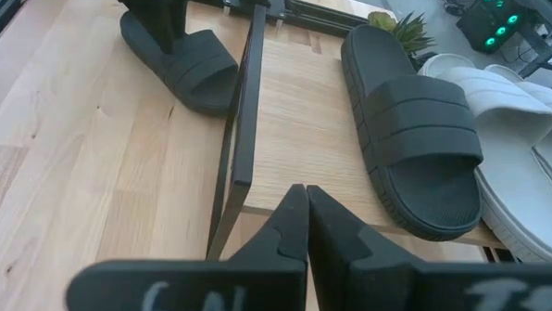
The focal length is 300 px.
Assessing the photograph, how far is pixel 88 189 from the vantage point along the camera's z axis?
1.039ft

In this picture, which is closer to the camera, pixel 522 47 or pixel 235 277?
pixel 235 277

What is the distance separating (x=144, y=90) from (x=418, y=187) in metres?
0.362

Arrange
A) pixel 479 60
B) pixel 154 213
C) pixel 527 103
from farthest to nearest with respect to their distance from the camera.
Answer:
pixel 479 60
pixel 154 213
pixel 527 103

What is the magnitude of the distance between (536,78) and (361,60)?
3758mm

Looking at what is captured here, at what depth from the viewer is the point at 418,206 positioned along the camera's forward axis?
8.46 inches

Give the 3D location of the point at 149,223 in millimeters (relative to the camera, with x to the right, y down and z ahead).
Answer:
(-133, 71, 316)

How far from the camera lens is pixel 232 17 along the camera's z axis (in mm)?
576

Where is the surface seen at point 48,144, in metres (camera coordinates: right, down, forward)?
(-0.252, -0.012, 0.332)

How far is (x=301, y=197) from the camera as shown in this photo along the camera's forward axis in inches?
3.60

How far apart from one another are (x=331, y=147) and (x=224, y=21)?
1.367 ft

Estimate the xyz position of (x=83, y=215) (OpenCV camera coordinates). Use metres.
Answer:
(-0.193, 0.060, 0.301)

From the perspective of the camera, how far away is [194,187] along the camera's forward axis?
13.97 inches

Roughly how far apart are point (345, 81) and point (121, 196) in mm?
267

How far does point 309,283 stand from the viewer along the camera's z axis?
1.078 feet

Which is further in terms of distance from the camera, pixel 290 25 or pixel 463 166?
pixel 290 25

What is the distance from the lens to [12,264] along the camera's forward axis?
263mm

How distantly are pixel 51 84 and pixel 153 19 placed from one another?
0.156m

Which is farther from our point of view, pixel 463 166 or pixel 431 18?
pixel 431 18

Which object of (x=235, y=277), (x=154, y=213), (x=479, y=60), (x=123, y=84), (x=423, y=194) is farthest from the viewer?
(x=479, y=60)

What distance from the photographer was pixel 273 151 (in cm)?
23.2

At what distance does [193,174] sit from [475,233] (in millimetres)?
291

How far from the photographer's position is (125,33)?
0.424m
